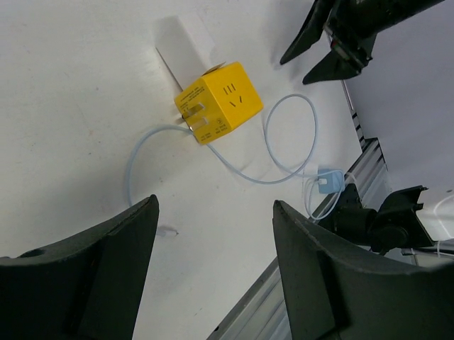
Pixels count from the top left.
Prompt: If you ran a tape measure from the lens to each object, which of the yellow cube socket near (216, 103) or the small blue connector near (328, 180) would give the smaller reading?
Response: the yellow cube socket

Prompt: If a line-scan sensor read this frame column by column starting from the left edge, which would it capture first, the yellow cube socket near (216, 103) or the small blue connector near (328, 180)?
Response: the yellow cube socket

Prompt: Dragging both straight at the camera, does the small blue connector near (328, 180) reach it before the yellow cube socket near (216, 103)?
Response: no

Prompt: If you convert top-origin pixel y to y-up coordinates using y' = height - y, which has the smaller y', the small blue connector near (328, 180) or the yellow cube socket near (216, 103)?
Response: the small blue connector

Prompt: Is the small blue connector near (328, 180) the wrong answer to 'which is more to the right in this image, the small blue connector near (328, 180) or the yellow cube socket near (216, 103)?'
Response: no

